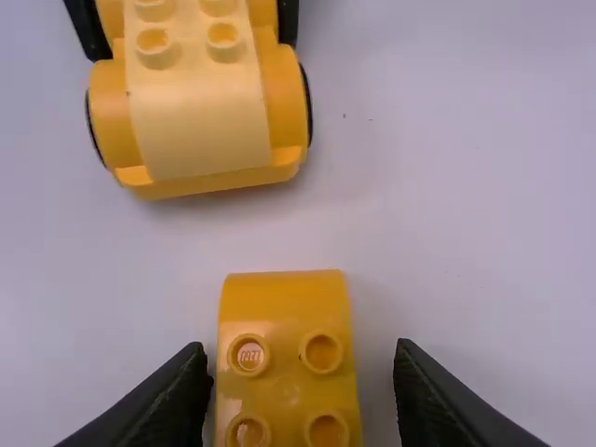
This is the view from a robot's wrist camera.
Query: my fingertips and the curved orange-yellow block located at 287,373: how far apart?
Result: 0.017 metres
